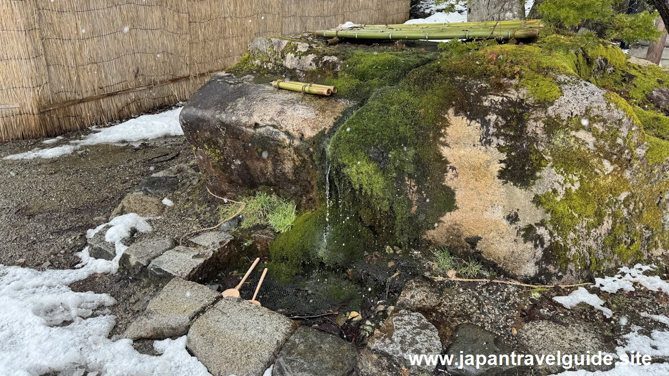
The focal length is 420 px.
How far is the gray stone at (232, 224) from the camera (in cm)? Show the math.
Opposite edges: (218, 229), (243, 218)
Actual span: about 24.3 cm
Apparent span = sqrt((243 - 218)^2 + (229 - 218)^2) = 27 px
Distance = focal length * actual span / apparent span = 420 * 24.3 / 27 = 378.0 cm
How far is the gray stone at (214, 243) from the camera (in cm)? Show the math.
Opposite edges: (188, 240), (234, 238)
Actual span: about 37.2 cm
Apparent span = sqrt((234 - 188)^2 + (240 - 238)^2) = 46 px
Distance = focal length * actual span / apparent span = 420 * 37.2 / 46 = 339.7 cm
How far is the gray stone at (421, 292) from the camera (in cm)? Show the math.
Opposite edges: (396, 301), (441, 300)
Actual span: about 29.0 cm
Apparent span = sqrt((441 - 396)^2 + (301 - 300)^2) = 45 px
Distance = focal length * actual span / apparent span = 420 * 29.0 / 45 = 270.7 cm
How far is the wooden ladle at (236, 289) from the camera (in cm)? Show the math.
Opposite edges: (222, 296), (260, 259)
Actual span: about 37.7 cm
Apparent span = sqrt((260 - 222)^2 + (296 - 259)^2) = 53 px
Distance = focal length * actual span / apparent span = 420 * 37.7 / 53 = 298.8 cm
